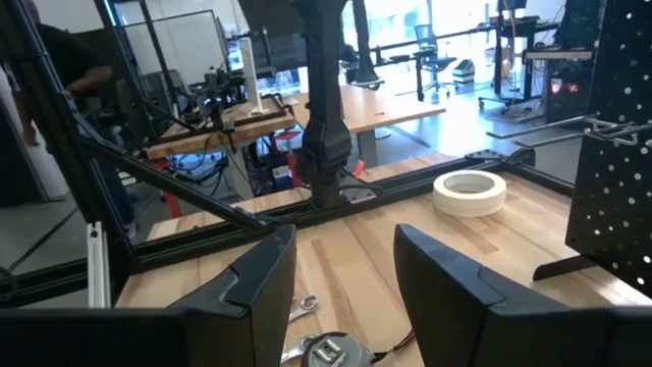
**Question:** Pixel 586,344 and pixel 479,241: which of them is farther from the lens?
**Answer:** Pixel 479,241

**Question:** Which of pixel 482,171 and pixel 436,20 is the camera farther from?
**Answer:** Pixel 436,20

**Question:** Please identify which of pixel 433,209 and pixel 183,218 is nearest the camera.
**Answer:** Pixel 433,209

**Question:** How far away does pixel 502,92 sit from the point where this was shot?
**Answer:** Roughly 379.5 cm

**Question:** If you stretched a string from pixel 482,171 straight to pixel 183,218, how long would it be?
**Answer:** Roughly 60.3 cm

